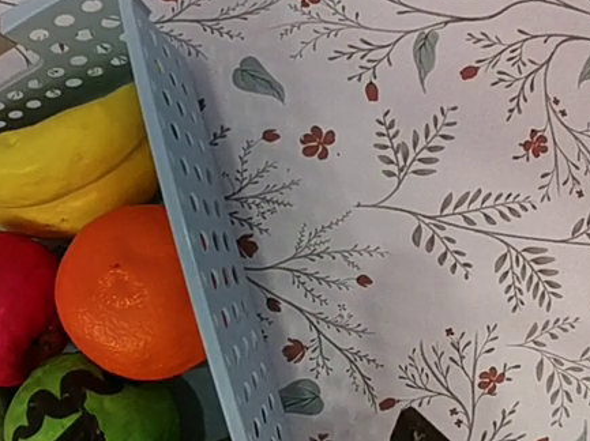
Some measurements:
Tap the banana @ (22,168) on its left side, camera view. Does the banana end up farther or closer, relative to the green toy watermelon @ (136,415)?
Closer
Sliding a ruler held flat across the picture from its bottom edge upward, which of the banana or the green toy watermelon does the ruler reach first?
The green toy watermelon
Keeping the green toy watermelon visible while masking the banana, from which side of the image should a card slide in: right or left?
Left
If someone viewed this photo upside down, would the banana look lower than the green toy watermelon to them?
Yes
